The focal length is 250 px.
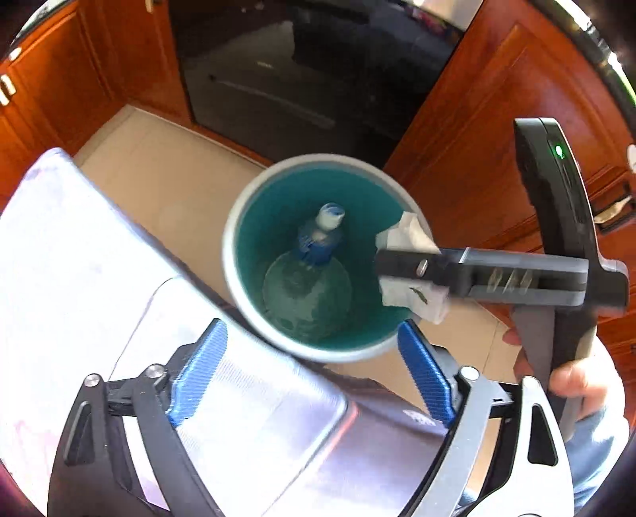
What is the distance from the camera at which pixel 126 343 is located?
6.33 inches

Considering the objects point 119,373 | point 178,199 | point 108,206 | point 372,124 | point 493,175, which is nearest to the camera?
point 119,373

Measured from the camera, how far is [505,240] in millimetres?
399

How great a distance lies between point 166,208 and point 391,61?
71.4 cm

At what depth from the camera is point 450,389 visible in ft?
0.214

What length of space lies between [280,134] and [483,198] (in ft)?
1.666

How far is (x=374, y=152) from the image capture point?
1.541 feet

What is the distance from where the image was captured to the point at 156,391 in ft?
0.200

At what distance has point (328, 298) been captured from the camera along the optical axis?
1.566ft

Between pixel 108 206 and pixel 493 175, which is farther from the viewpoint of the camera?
pixel 493 175

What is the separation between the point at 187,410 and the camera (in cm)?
6.7

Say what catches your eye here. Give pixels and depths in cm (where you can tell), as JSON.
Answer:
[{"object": "plastic bottle", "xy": [318, 254]}, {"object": "dark oven", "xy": [301, 79]}, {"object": "tan floor", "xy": [166, 175], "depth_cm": 69.1}, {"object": "bin", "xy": [235, 223]}]

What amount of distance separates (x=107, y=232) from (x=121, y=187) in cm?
70.4

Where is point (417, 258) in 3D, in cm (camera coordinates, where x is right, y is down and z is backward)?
(6.8, -0.1, -14.9)

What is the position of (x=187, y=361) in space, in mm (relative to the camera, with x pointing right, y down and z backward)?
(-48, 39, -79)

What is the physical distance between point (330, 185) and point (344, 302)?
241 millimetres

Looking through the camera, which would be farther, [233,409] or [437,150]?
[437,150]

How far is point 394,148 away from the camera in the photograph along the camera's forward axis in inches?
16.73
